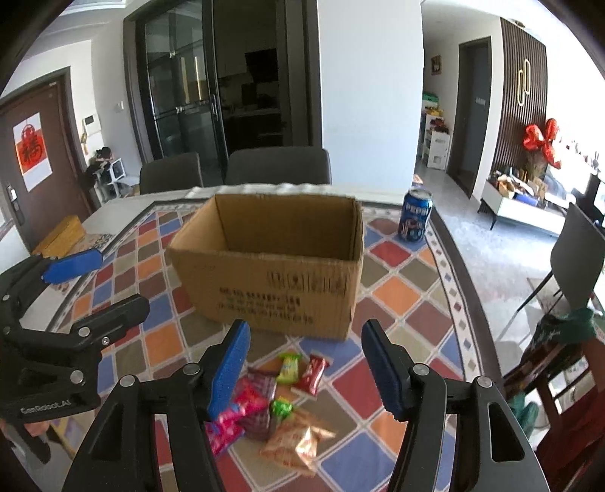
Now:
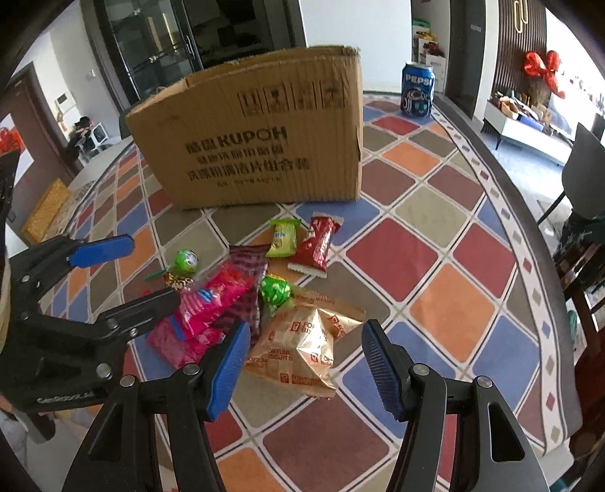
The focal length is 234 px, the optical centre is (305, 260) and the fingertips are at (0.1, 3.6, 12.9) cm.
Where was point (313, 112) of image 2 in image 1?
[321, 295]
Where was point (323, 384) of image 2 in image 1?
[308, 468]
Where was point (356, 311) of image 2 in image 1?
[333, 427]
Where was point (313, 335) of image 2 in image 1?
[305, 441]
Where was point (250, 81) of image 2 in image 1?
[278, 267]
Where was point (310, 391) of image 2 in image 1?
[300, 471]
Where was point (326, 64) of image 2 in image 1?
[336, 269]
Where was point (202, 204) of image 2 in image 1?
[224, 321]
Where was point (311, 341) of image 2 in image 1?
[303, 444]
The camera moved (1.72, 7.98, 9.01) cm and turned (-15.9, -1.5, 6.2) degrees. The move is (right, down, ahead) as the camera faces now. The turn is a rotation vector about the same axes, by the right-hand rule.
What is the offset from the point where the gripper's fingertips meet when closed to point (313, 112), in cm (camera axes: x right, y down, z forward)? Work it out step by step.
Match in image 1: (321, 295)
Lens distortion: too large to triangulate
Estimated depth ≈ 15.4 cm
Right of the camera ≈ 0.6 cm
Down from the camera ≈ -11.4 cm
From the fingertips = (right, down, depth) - fingertips = (0.6, -11.4, 15.4) - (0.1, 3.6, 12.9) = (0.5, -15.0, 2.5) cm
If I closed now, would that point be between the fingertips? no
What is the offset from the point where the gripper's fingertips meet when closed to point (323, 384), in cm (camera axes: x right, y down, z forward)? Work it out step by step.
Match in image 1: (308, 468)
Lens distortion: too large to triangulate
Estimated depth ≈ 12.0 cm
Right of the camera ≈ 1.0 cm
Down from the camera ≈ 7.1 cm
From the fingertips = (right, down, depth) - fingertips = (1.0, 7.1, 12.0) - (0.1, 3.6, 12.9) = (0.9, 3.5, -0.9) cm
If I closed now, would that point be between the fingertips? no
